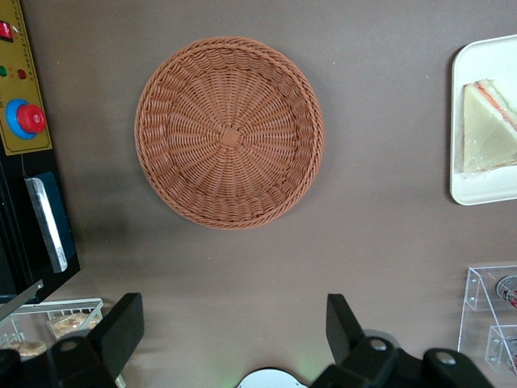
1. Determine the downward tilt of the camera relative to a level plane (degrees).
73°
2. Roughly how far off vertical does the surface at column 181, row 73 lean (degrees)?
34°
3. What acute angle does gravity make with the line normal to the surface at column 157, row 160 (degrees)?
51°
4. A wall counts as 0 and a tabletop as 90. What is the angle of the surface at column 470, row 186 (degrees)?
88°
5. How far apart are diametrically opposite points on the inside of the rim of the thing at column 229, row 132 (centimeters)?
27.6cm
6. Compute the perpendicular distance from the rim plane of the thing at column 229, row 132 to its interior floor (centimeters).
4.4cm
